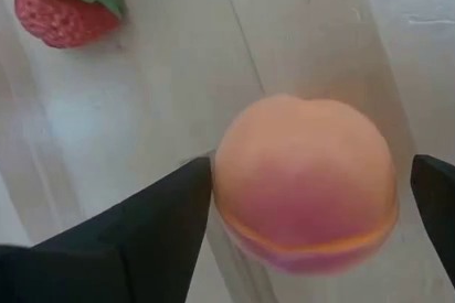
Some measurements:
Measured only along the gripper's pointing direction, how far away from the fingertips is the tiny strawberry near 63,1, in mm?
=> approx. 21 mm
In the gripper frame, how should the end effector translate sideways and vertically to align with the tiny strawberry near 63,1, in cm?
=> 7.9 cm left, 4.8 cm up
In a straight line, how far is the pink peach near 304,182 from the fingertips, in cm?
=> approx. 2.0 cm
